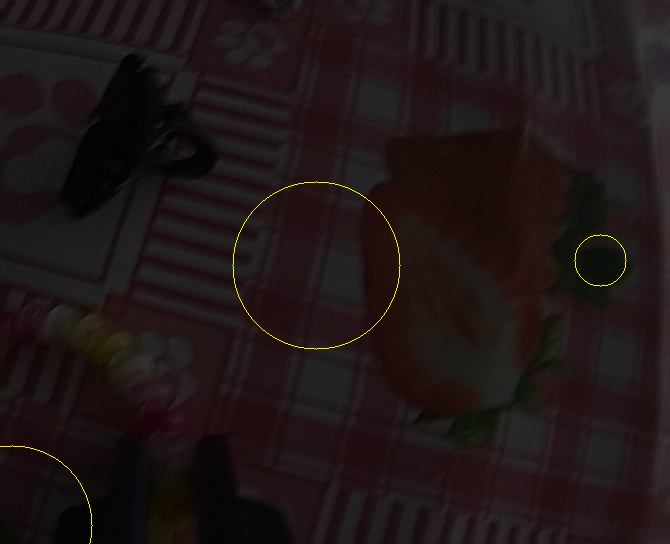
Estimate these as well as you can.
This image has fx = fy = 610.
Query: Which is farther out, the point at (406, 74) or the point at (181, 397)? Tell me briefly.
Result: The point at (406, 74), I'd say.
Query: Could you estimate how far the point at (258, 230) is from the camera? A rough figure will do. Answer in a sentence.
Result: Its depth is about 14 centimeters.
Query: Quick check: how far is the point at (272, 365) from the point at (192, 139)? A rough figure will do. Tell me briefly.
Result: Roughly 5 centimeters.
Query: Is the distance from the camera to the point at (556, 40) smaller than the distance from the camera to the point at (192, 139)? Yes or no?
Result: no
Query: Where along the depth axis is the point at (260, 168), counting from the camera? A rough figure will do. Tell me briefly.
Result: Approximately 15 centimeters.
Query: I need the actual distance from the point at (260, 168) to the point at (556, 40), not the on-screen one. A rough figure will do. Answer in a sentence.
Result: They're about 12 centimeters apart.
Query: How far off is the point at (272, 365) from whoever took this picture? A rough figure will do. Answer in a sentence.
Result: I'd say 13 centimeters.
